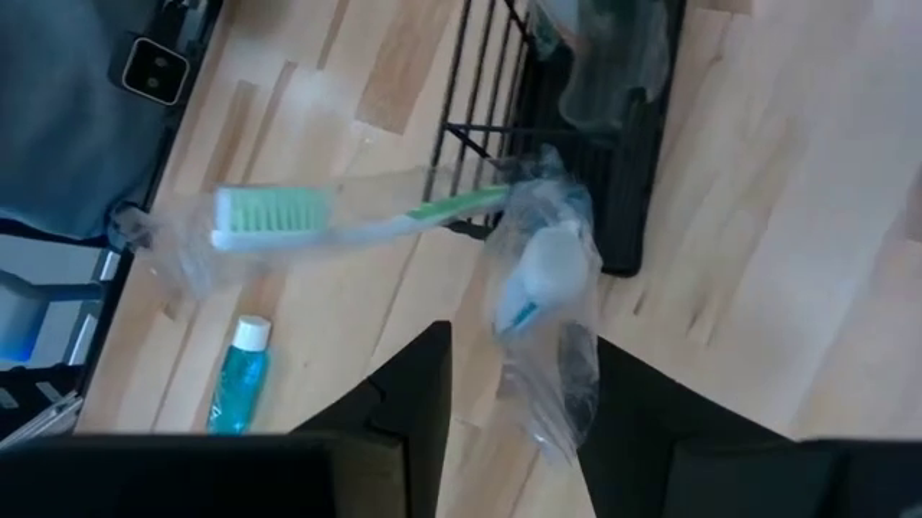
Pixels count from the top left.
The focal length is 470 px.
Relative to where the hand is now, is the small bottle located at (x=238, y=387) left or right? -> left
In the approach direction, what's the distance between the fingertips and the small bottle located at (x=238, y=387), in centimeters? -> about 18.6 centimeters
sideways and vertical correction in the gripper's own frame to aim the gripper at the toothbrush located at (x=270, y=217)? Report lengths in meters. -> 0.057 meters left, 0.025 meters up
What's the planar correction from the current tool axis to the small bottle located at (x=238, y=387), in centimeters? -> 17.1 centimeters left, 14.8 centimeters down
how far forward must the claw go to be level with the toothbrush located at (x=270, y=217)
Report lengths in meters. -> about 0.015 meters
